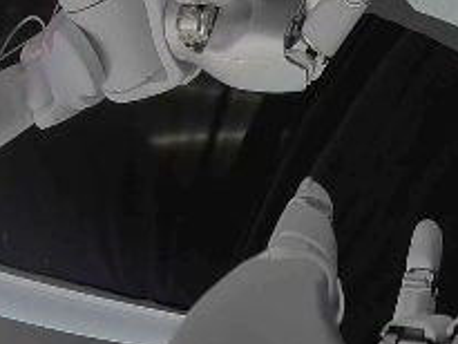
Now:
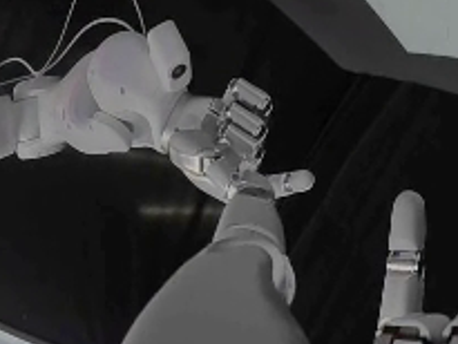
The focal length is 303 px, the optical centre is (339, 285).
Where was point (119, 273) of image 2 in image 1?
[135, 209]
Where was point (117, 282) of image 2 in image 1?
[133, 218]
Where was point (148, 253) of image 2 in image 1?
[162, 188]
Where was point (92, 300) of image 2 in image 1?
[110, 237]
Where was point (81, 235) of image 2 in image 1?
[96, 177]
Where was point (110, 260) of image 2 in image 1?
[126, 197]
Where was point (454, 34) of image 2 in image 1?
out of view
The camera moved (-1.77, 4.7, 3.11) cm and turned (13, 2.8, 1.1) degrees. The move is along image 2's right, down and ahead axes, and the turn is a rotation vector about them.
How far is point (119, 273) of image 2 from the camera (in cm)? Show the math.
In image 1: (135, 209)
Lens distortion: too large to triangulate
Depth: about 105.9 cm
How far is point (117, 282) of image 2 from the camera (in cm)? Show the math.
In image 1: (133, 218)
Lens distortion: too large to triangulate
Depth: about 107.3 cm
